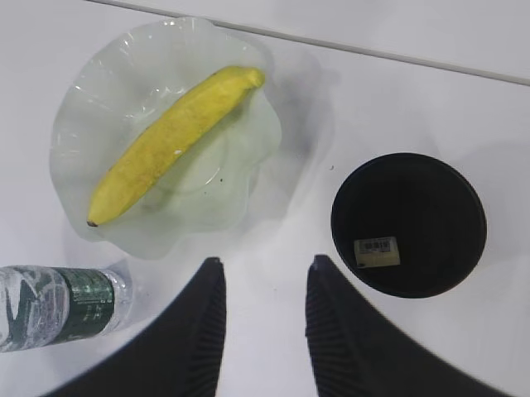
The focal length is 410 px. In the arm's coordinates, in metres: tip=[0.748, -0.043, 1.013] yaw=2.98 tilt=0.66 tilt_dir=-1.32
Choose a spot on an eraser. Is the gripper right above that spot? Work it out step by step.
Eraser: at (378, 251)
Going straight down, the gripper lands at: (339, 257)
Error right in the picture ≈ 0.032 m
Error up in the picture ≈ 0.004 m
Picture right, in the arm's axes = (cos(yaw), sin(yaw)) = (cos(2.98), sin(2.98)) = (-0.987, 0.161)
Picture up, in the arm's axes = (-sin(yaw), cos(yaw)) = (-0.161, -0.987)
Move = error right × picture right + error up × picture up = 0.032 × (-0.987, 0.161) + 0.004 × (-0.161, -0.987) = (-0.032, 0.001) m
New position = tip + move = (0.748, -0.043) + (-0.032, 0.001) = (0.716, -0.042) m
Length of the move = √((-0.032)² + 0.001²) = 0.032 m
Lined up (within 0.02 m)? 0.032 ≥ 0.02, so no
